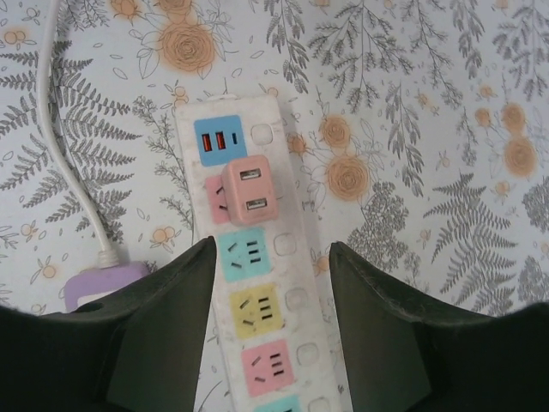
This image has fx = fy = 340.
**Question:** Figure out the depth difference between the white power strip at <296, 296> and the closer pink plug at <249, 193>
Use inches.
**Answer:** 2.0 inches

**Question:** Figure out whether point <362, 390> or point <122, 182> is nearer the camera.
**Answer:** point <362, 390>

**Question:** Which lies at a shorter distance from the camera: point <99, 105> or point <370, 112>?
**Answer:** point <99, 105>

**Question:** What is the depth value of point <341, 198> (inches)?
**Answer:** 11.7 inches

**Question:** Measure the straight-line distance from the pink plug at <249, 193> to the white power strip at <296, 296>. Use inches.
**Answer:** 3.7 inches

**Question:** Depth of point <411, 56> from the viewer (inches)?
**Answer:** 12.7 inches

